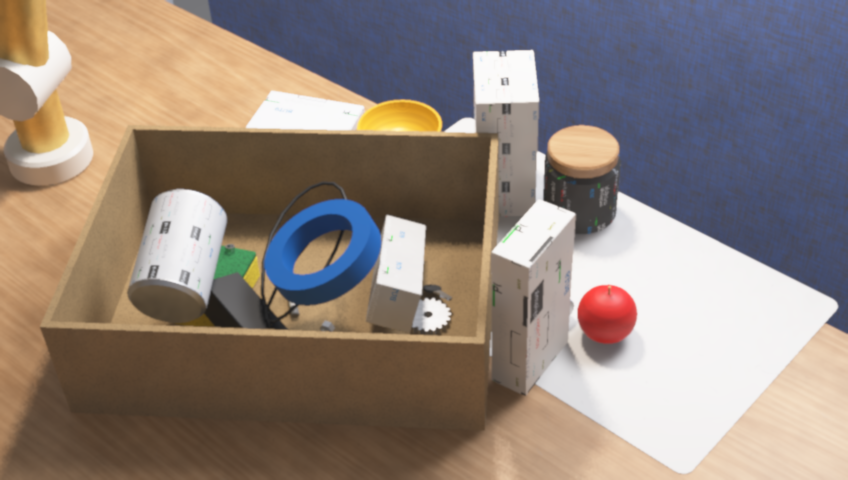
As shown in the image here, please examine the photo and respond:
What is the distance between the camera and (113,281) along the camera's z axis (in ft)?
4.155

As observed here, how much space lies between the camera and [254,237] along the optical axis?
1.351 metres

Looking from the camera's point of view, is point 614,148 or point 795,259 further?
point 795,259

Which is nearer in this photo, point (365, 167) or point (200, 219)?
point (200, 219)

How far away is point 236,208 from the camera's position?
1377 mm

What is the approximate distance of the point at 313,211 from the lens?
1203 mm

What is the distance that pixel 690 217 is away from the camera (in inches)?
68.89

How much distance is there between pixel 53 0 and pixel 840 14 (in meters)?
1.071

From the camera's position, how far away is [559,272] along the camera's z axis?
112.6 cm

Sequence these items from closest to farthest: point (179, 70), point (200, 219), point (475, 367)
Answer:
point (475, 367)
point (200, 219)
point (179, 70)

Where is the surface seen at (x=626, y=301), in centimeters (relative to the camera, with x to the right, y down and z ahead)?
(19.7, 6.0, 118.9)

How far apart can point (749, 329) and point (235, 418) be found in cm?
51.6

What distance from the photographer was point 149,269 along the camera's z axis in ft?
3.675

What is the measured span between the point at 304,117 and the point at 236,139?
0.200 meters

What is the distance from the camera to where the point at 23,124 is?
140.1cm

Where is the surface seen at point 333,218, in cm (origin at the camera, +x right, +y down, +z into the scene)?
(-8.9, -2.1, 119.4)

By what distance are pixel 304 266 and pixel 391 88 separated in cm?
79.7
